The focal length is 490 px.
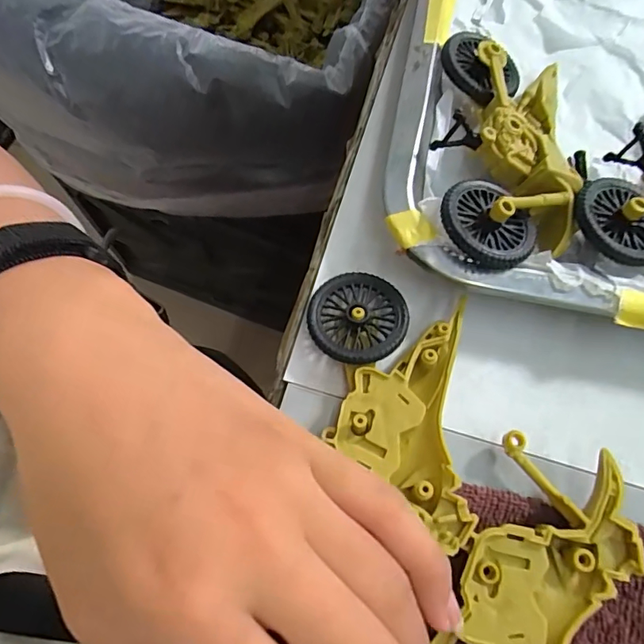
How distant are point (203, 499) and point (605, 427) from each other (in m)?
0.155

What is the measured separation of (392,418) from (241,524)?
0.077 metres

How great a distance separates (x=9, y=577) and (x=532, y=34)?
0.367 metres

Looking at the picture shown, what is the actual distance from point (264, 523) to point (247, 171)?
0.396 metres

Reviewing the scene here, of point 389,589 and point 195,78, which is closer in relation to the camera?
point 389,589

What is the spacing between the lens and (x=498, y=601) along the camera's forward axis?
6.12 inches

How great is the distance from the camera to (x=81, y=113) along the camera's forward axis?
415 millimetres

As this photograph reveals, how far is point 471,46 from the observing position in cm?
22.4

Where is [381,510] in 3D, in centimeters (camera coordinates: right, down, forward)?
(1.6, 5.1, 13.3)

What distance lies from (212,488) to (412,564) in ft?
0.194

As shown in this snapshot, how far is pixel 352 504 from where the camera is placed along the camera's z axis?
0.134 metres

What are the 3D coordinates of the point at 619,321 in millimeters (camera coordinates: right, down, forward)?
(109, 0, 181)

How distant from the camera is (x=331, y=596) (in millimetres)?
114

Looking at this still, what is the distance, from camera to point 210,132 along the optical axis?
41.6cm

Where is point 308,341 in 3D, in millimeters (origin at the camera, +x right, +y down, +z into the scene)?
(-5, 8, 195)

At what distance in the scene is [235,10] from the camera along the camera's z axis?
72.7cm

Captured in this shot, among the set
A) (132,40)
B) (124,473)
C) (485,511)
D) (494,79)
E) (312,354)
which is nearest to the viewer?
(124,473)

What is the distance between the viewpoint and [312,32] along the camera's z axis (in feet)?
2.265

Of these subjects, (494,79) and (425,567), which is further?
(494,79)

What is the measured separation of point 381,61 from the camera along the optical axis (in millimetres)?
252

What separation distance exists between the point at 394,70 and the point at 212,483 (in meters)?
0.204

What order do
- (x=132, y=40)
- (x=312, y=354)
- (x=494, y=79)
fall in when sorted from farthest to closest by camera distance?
(x=132, y=40)
(x=494, y=79)
(x=312, y=354)

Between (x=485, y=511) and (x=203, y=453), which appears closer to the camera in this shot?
(x=203, y=453)
